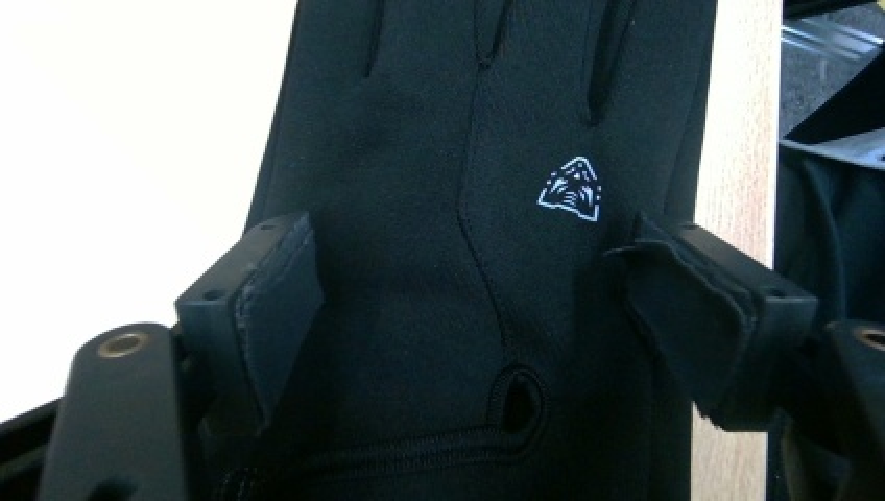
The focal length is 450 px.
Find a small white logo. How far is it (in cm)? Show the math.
Position in the image: (572, 191)
Opposite edges: (567, 209), (584, 157)
Size in the image = sqrt((584 - 567)^2 + (209 - 157)^2) = 55 px
True size: about 1.3 cm
Distance = focal length * true size / size in the image = 450 * 1.3 / 55 = 10.6 cm
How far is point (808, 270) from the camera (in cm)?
17.9
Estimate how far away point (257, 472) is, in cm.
8.7
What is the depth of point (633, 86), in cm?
10.8
